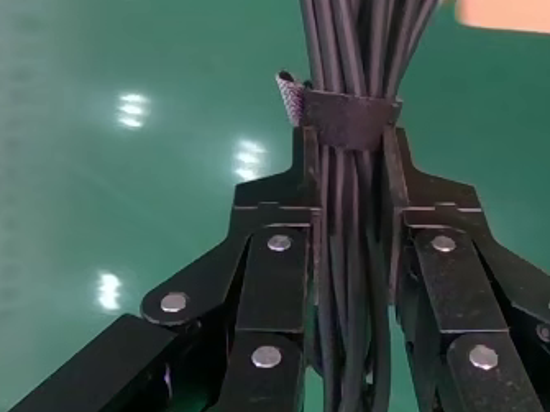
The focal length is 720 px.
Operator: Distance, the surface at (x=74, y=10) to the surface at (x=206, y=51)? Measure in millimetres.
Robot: 390 mm
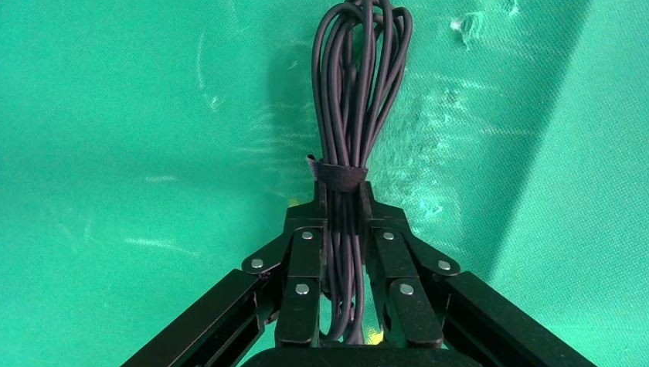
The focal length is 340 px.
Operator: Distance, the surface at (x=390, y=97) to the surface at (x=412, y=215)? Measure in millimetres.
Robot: 63 mm
